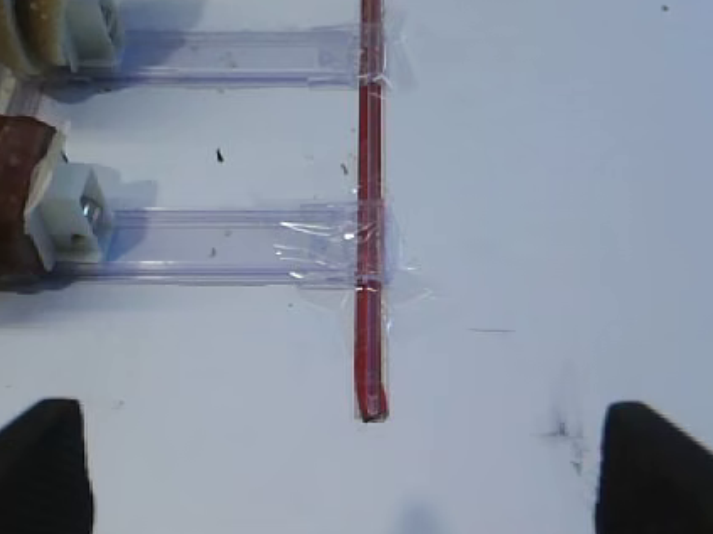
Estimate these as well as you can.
Input: The point at (x=386, y=331) — depth?
(1) 170 mm (2) 325 mm
Output: (2)
Input: what is distance of the point at (x=509, y=46) to the camera
(1) 207 mm (2) 415 mm (3) 51 mm (4) 103 mm
Output: (2)
Input: the point at (x=459, y=401) further than 600 mm from cam
(1) No (2) Yes
Output: (1)
Input: What's the depth to the point at (x=54, y=297)?
(1) 165 mm (2) 236 mm (3) 335 mm
Output: (3)
Input: Tell me by how much the point at (x=489, y=113) is farther from the camera than the point at (x=358, y=406).
(1) 11 mm (2) 42 mm (3) 21 mm (4) 82 mm
Output: (4)
